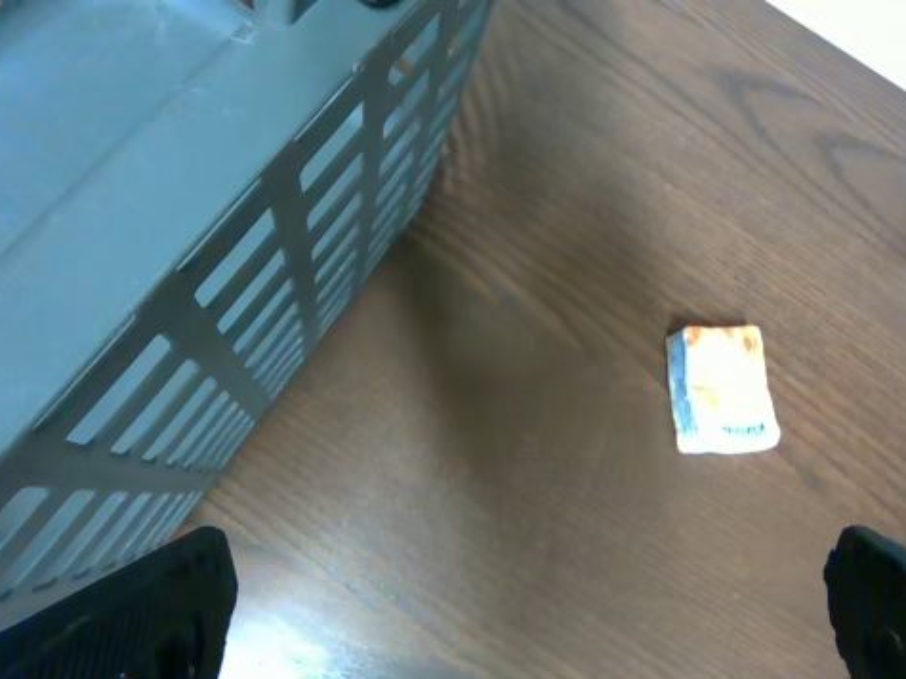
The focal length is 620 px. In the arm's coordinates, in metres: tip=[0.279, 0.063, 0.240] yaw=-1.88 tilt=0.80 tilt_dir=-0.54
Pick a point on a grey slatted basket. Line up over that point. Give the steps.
Grey slatted basket: at (86, 407)
Spot straight below the gripper: (409, 551)
Gap right in the image ≈ -0.079 m
Gap up in the image ≈ 0.027 m
Image right, in the arm's axes = (cos(yaw), sin(yaw)) = (cos(-1.88), sin(-1.88)) = (-0.304, -0.953)
Image up, in the arm's axes = (-sin(yaw), cos(yaw)) = (0.953, -0.304)
Move = gap right × image right + gap up × image up = -0.079 × (-0.304, -0.953) + 0.027 × (0.953, -0.304) = (0.050, 0.067) m
Target = tip + move = (0.279, 0.063) + (0.050, 0.067) = (0.329, 0.130) m
Length of the move = √(0.050² + 0.067²) = 0.084 m
Already lined up (within 0.02 m)? 0.084 ≥ 0.02, so no
